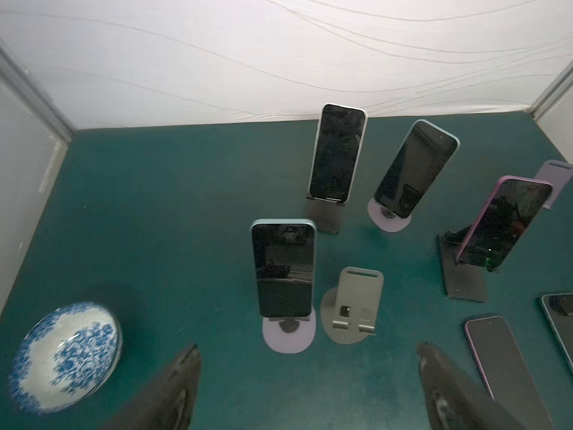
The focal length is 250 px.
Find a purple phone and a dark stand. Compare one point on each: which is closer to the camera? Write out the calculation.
Purple phone: at (506, 222), depth ≈ 36.4 cm
Dark stand: at (323, 218), depth ≈ 48.7 cm
Depths: 36.4 < 48.7
Closer: purple phone
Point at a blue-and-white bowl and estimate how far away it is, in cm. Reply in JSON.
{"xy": [65, 358], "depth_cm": 34.4}
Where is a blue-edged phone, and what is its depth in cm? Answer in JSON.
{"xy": [283, 268], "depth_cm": 29.8}
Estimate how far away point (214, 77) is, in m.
0.527
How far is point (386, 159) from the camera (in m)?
0.578
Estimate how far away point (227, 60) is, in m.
0.501
